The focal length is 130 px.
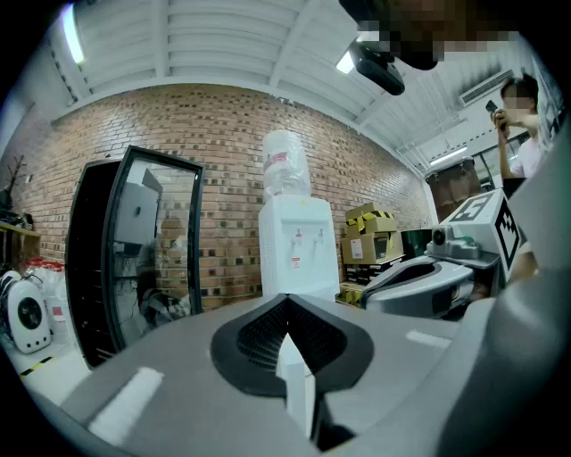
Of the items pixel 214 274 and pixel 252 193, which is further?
pixel 252 193

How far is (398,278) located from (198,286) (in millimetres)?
618

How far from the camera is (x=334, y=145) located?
1.452 meters

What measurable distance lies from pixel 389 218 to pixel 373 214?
0.242 meters

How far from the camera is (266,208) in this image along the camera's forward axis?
0.606 m

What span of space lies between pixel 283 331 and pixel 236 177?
1002 millimetres

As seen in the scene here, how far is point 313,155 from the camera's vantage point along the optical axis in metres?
1.265

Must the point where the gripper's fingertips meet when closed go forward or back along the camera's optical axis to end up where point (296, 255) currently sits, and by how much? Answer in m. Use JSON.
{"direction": "forward", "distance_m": 0.442}

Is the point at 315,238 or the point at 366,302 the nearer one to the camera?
the point at 366,302

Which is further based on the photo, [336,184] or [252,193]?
[336,184]

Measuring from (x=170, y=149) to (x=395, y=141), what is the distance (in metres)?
4.014

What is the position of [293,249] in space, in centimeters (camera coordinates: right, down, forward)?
(3.4, 9.0, 55.0)

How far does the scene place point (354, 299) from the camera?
802 millimetres

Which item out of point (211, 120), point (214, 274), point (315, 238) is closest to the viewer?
point (315, 238)

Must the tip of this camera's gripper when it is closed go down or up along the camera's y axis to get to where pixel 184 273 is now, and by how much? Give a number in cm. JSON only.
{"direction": "down", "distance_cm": 13.2}

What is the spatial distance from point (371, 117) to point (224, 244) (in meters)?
3.054

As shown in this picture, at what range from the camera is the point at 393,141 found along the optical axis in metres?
2.284

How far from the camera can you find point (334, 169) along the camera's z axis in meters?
1.343

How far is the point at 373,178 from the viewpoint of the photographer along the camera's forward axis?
1.647 metres

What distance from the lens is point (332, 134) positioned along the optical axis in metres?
1.507

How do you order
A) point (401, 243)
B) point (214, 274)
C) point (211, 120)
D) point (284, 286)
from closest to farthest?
point (284, 286) → point (214, 274) → point (211, 120) → point (401, 243)

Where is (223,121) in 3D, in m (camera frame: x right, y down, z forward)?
(-0.548, -0.950, 0.961)

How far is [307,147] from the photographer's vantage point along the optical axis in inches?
49.61

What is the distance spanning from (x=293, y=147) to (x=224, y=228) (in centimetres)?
63.9

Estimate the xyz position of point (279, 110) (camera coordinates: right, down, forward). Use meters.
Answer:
(-0.057, -1.348, 1.253)

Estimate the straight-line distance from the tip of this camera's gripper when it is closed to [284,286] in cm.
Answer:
39.9

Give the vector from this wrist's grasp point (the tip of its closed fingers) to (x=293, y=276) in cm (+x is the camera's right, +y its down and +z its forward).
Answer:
(2.9, 14.4, 41.7)
